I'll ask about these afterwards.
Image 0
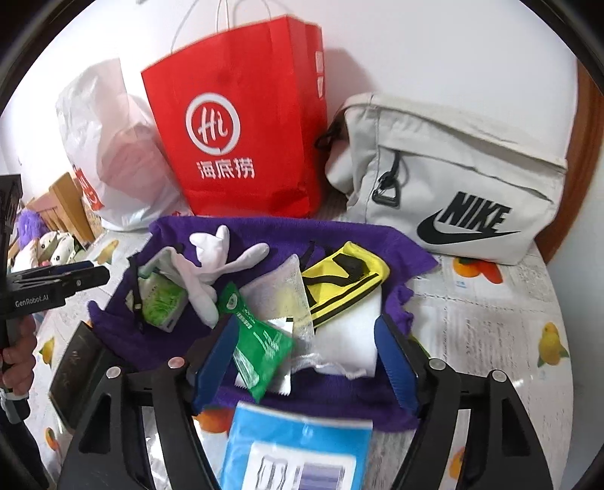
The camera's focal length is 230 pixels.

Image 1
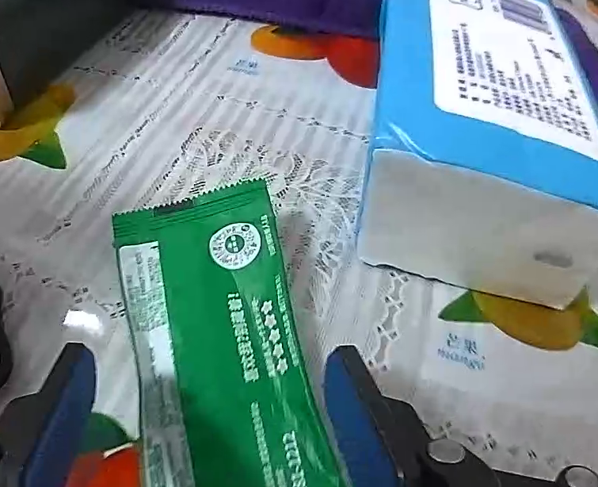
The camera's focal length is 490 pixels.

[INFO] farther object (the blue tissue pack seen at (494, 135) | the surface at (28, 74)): the surface at (28, 74)
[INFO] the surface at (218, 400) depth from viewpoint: 13 cm
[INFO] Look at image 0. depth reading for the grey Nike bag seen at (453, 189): 21 cm
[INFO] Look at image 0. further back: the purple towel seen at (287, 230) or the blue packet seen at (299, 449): the purple towel
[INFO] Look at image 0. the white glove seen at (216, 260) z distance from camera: 26 cm
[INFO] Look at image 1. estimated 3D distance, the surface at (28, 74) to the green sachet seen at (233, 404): 19 cm
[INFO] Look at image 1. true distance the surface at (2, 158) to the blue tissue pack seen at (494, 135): 20 cm
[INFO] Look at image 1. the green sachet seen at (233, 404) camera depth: 13 cm
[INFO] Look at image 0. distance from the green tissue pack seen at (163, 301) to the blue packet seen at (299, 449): 21 cm
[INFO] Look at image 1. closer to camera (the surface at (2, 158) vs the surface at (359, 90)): the surface at (2, 158)
